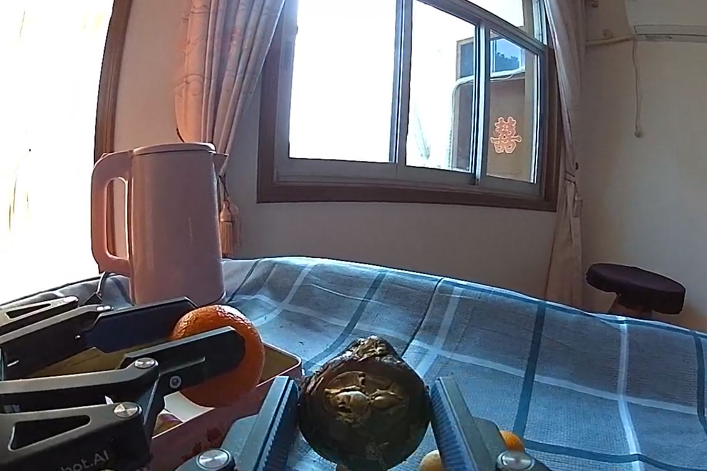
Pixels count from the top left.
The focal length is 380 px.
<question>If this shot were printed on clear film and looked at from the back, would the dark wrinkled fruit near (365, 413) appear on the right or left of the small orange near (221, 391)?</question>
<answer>Left.</answer>
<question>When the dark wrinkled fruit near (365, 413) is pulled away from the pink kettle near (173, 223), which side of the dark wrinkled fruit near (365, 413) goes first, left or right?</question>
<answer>Right.</answer>
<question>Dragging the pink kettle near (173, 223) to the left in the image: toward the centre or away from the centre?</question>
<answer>Away from the centre.</answer>
